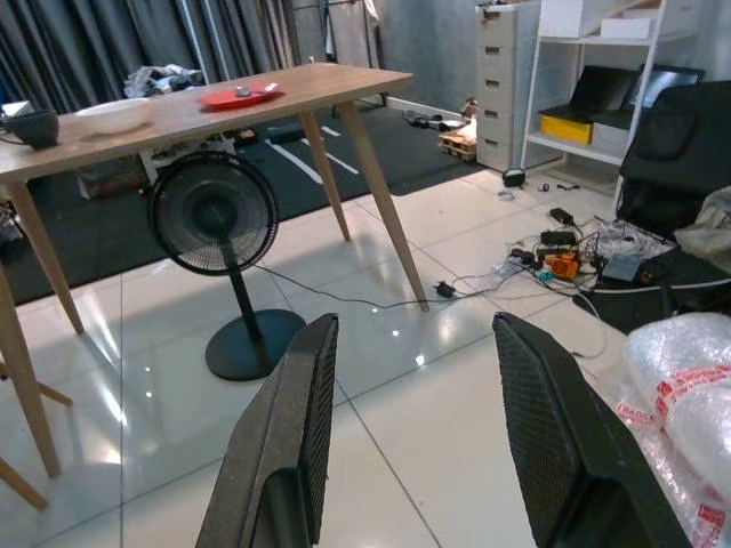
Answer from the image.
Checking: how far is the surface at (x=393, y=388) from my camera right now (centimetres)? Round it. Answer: approximately 116 centimetres
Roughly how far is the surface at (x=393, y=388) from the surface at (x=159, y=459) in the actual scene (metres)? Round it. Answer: approximately 0.57 metres
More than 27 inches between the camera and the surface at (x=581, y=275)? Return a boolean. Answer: true
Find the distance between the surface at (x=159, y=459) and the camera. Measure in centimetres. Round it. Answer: approximately 108 centimetres
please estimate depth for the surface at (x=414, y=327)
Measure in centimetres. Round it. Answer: approximately 135 centimetres
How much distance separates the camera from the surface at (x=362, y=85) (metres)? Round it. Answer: approximately 1.05 metres
